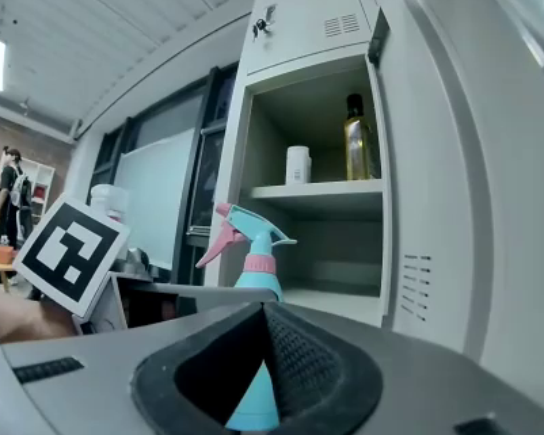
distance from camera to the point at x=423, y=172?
0.17m
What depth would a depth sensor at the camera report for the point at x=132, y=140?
2.33m
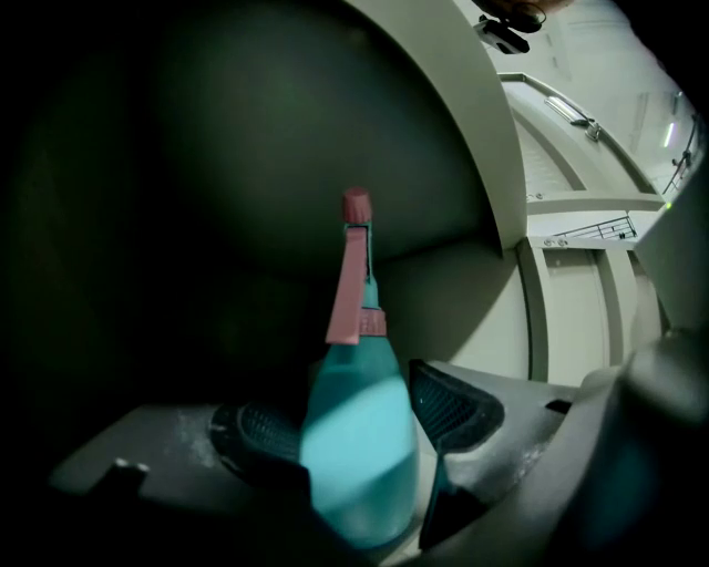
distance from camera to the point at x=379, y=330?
0.09m
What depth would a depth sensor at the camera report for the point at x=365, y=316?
0.09m
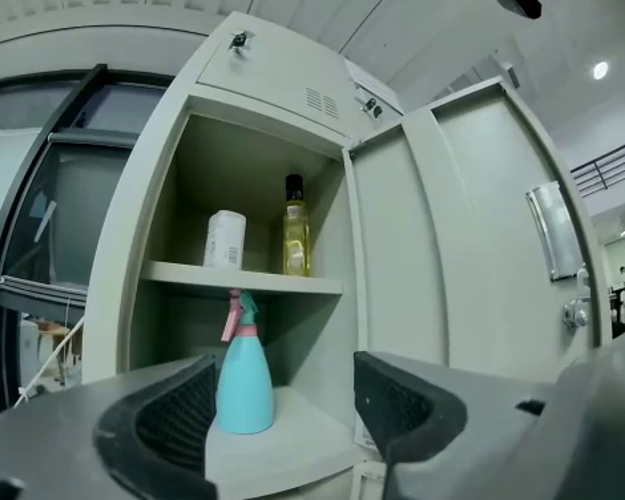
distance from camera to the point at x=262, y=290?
0.24m
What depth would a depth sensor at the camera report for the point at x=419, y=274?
0.22m
